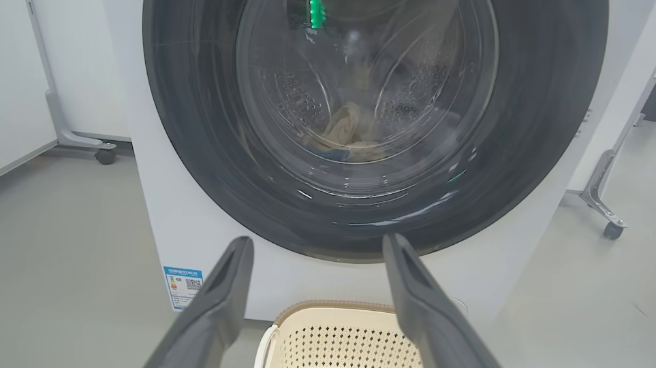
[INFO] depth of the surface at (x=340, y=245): 421 millimetres
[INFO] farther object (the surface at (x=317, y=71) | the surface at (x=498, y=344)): the surface at (x=498, y=344)
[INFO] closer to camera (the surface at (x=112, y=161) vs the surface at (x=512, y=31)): the surface at (x=512, y=31)
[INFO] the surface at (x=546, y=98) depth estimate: 340 millimetres
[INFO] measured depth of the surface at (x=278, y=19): 345 millimetres
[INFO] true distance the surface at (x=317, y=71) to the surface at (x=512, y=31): 198 millimetres
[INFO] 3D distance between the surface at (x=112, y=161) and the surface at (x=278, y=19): 876 millimetres
